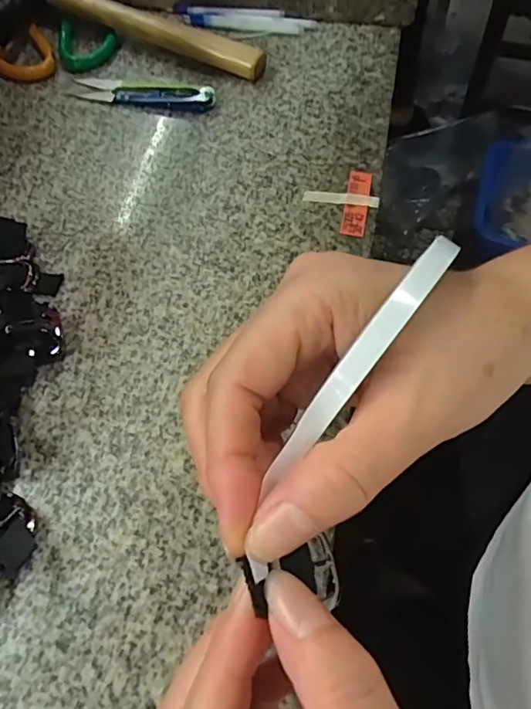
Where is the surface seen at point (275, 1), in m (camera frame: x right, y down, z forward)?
(0.009, -0.309, 0.457)

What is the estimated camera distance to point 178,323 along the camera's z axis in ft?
1.001

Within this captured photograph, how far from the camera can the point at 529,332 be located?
16.7cm

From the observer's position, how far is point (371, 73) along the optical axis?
41.9 cm

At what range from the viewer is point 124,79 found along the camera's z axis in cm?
42.4

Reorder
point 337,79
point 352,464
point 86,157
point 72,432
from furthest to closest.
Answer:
point 337,79
point 86,157
point 72,432
point 352,464

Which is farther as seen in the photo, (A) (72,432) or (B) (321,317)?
(A) (72,432)

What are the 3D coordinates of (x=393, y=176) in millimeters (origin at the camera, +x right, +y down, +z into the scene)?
(300, -417, 1225)

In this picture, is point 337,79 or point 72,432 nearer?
point 72,432

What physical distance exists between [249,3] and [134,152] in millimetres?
203

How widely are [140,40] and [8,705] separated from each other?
1.509ft

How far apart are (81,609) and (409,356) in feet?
0.601

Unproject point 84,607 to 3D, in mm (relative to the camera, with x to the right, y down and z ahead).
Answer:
(-80, 111, 230)

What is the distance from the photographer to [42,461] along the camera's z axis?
0.871ft

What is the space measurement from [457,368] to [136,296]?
21.5cm

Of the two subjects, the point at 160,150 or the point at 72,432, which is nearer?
the point at 72,432

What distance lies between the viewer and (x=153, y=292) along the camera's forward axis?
1.041 feet

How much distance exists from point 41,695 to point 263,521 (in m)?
0.149

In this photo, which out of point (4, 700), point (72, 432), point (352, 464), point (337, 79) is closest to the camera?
point (352, 464)

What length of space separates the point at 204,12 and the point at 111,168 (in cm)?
19.8

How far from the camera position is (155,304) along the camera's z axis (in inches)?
12.33

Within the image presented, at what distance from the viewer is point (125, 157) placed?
14.89 inches

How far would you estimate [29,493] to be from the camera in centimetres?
25.7
